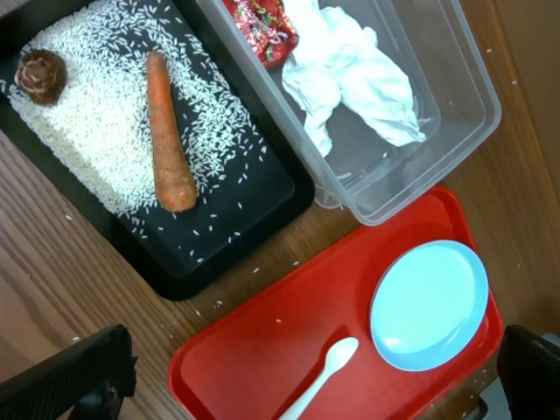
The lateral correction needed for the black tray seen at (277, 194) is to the left.
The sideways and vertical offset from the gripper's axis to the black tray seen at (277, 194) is 0.046 meters left and 0.094 meters down.
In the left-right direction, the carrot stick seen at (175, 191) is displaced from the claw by 0.130 meters left.
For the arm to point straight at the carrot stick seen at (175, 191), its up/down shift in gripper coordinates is 0.063 meters down.
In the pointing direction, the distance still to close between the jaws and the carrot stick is 0.244 meters.
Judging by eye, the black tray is 0.415 meters from the camera.
